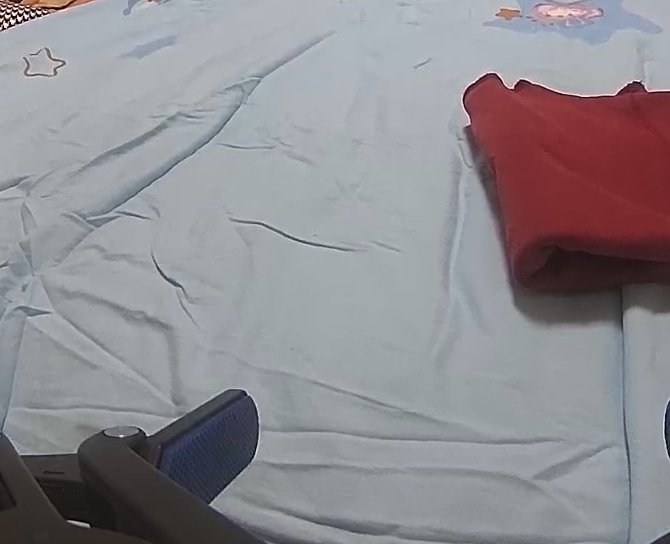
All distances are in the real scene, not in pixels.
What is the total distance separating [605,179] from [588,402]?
0.638 feet

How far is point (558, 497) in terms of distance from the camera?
31.0cm

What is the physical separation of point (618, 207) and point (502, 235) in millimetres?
100

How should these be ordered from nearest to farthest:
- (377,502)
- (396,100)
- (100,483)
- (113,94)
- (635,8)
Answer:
1. (100,483)
2. (377,502)
3. (396,100)
4. (113,94)
5. (635,8)

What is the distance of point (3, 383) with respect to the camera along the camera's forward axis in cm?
41.7

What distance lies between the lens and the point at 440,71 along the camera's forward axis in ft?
2.465

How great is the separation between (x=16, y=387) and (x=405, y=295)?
0.967 feet

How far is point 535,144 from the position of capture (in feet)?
1.620

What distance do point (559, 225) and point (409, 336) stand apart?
0.125 m

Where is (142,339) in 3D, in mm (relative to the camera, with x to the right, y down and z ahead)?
(-138, 48, 435)

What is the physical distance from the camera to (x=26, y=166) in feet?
2.105

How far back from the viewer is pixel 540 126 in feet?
1.722

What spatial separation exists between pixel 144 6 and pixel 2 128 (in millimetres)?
538

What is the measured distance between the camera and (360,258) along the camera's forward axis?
48.3 centimetres

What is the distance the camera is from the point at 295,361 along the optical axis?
407mm

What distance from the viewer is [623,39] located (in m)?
0.786

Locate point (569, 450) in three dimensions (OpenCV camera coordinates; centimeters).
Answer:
(12.9, 10.3, 33.1)

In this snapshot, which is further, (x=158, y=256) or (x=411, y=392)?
(x=158, y=256)

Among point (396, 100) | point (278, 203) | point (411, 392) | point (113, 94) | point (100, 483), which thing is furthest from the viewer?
point (113, 94)

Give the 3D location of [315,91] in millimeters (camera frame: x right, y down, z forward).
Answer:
(-27, -212, 735)

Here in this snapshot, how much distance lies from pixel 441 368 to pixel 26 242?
37.1 centimetres

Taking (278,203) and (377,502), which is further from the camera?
(278,203)

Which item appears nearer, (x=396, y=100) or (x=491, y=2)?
(x=396, y=100)
